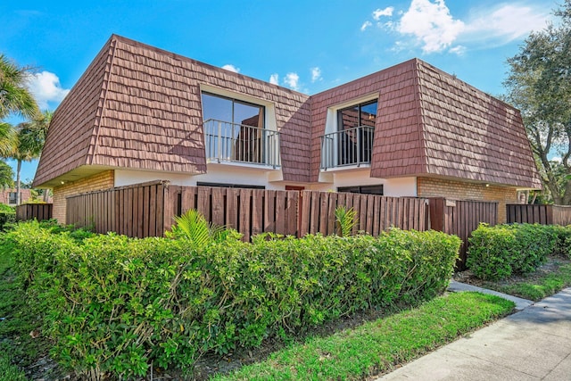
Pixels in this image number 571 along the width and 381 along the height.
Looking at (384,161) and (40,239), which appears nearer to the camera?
(40,239)

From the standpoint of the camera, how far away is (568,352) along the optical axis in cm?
379

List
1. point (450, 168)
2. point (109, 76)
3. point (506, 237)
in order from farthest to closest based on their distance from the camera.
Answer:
1. point (450, 168)
2. point (109, 76)
3. point (506, 237)

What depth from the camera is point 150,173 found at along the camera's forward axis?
9.14 meters

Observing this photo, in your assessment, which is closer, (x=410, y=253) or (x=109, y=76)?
(x=410, y=253)

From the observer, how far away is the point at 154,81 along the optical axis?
29.9ft

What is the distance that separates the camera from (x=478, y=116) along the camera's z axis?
12.0 m

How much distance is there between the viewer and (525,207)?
39.2ft

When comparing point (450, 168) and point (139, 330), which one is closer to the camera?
point (139, 330)

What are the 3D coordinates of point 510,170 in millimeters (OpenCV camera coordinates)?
(8420, -734, 12594)

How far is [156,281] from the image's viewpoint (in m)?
2.91

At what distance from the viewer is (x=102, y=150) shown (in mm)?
7742

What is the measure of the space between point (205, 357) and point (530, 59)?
1998 cm

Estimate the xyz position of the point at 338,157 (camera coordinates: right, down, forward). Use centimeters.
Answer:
(197, -122, 1248)

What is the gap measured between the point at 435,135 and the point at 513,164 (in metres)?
5.26

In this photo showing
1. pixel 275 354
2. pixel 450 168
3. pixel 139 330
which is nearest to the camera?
pixel 139 330

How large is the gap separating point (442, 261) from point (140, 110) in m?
7.71

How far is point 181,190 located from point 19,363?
2.36 meters

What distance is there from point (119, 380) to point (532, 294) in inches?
257

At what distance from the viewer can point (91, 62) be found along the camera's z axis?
9.88m

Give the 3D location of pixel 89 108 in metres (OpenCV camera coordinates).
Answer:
(-5.02, -2.10, 8.63)

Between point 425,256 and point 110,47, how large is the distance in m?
8.68

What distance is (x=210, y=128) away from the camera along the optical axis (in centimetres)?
1060
